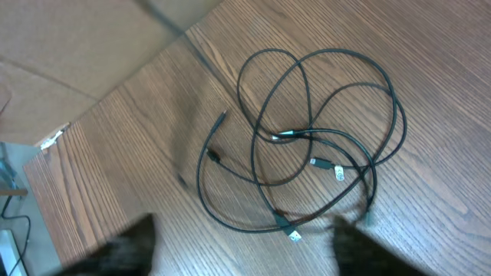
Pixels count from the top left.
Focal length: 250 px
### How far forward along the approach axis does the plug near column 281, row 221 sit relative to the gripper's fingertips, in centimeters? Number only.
18.8

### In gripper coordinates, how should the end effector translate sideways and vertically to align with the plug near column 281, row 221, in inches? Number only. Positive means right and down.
(+2.0, +7.2)

